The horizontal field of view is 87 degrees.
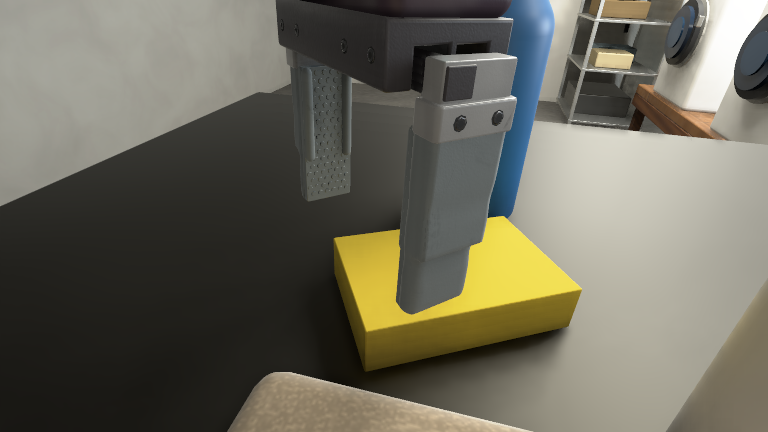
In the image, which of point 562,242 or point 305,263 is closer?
point 305,263

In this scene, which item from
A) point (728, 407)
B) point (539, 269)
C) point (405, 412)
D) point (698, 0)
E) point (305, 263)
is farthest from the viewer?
point (698, 0)

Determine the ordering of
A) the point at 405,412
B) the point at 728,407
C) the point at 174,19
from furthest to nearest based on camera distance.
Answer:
the point at 174,19 > the point at 405,412 > the point at 728,407

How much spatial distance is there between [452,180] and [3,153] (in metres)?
2.569

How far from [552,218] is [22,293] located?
1.212 feet

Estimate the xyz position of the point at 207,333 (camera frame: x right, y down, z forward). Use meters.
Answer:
(-0.094, 0.063, 0.215)

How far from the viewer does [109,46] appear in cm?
235.9

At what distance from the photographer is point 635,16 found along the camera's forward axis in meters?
3.268

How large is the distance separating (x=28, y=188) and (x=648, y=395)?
268.5cm

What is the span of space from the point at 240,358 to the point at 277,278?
0.207 feet

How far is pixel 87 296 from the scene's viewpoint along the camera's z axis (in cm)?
23.6

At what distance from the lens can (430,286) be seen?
0.504 ft

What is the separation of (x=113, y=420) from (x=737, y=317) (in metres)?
0.336

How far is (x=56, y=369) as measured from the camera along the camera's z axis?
7.58 inches

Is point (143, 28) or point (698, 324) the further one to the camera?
point (143, 28)

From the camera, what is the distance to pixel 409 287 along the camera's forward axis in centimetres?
15.1

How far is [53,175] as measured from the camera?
7.075 ft

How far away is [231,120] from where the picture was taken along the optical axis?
1.736 ft

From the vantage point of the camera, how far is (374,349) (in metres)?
0.191

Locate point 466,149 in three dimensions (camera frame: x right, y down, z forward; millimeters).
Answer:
(26, -21, 125)

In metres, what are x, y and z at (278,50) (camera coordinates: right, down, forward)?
(-1.117, -1.752, 4.261)

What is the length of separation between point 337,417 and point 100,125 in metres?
2.846

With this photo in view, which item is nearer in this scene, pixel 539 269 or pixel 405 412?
pixel 405 412
